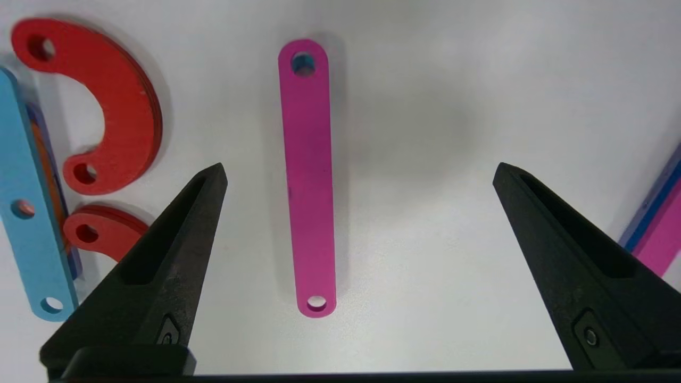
Prompt: Pulling a blind down over this picture from the top, which disappears first: the red curves or the pink strip?
a) the pink strip
b) the red curves
Response: b)

Prompt: Suppose the camera were aimed squarely at the red curves. Which way, right or left, should it pan to center the pink strip?
a) right
b) left
Response: a)

Prompt: If the red curves and the pink strip swapped places, which way would the red curves have to move across the image, left or right?
a) right
b) left
Response: a)

